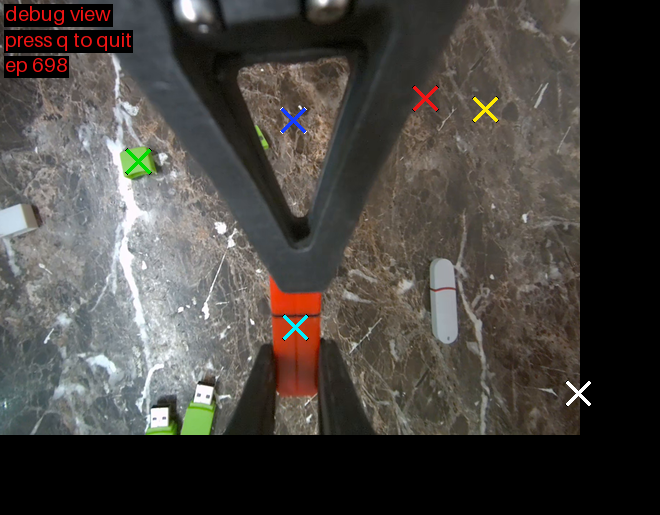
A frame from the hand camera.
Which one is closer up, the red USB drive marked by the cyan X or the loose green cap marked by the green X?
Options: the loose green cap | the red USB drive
the red USB drive
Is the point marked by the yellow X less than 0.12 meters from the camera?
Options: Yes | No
No
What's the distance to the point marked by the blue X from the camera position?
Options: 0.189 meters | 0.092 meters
0.189 meters
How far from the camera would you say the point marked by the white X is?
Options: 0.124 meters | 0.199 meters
0.199 meters
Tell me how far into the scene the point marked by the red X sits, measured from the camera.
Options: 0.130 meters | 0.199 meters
0.199 meters
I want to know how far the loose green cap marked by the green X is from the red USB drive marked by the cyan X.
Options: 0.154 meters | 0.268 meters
0.154 meters
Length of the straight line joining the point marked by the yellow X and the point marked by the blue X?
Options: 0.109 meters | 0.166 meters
0.166 meters
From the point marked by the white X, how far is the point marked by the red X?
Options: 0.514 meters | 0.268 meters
0.268 meters
